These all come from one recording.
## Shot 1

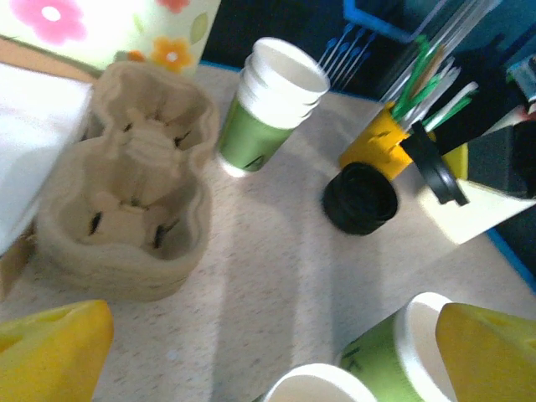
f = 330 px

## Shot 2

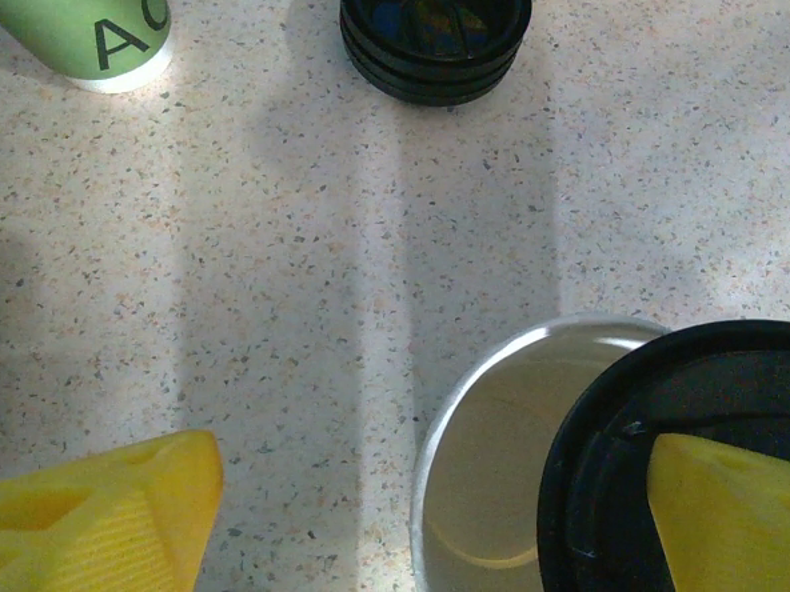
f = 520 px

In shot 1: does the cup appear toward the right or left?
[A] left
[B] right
[B] right
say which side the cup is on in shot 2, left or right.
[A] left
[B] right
[A] left
